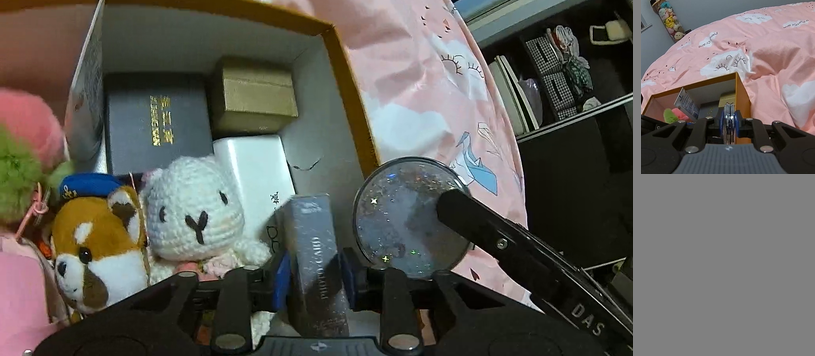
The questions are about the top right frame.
So how far is the pink bedspread seen at column 799, row 52 from the spot at pixel column 771, row 156?
approx. 0.309 metres
So how far is the spot at pixel column 647, row 40 from the spot at pixel column 772, row 100?
approx. 2.011 metres
So how far is the spot at pixel column 719, row 12 from the spot at pixel column 726, row 95?
approx. 1.943 metres
So how far is the spot at pixel column 657, row 28 from the spot at pixel column 742, row 63?
approx. 2.079 metres
I want to know how far the pink bedspread seen at column 799, row 52 is from the camera.
approx. 0.283 metres
please estimate depth for the spot at pixel column 771, row 156
approx. 0.051 metres
which is deeper the spot at pixel column 647, row 40 or the spot at pixel column 726, row 95
the spot at pixel column 647, row 40
Depth estimate for the spot at pixel column 719, row 12, please.
approx. 1.819 metres
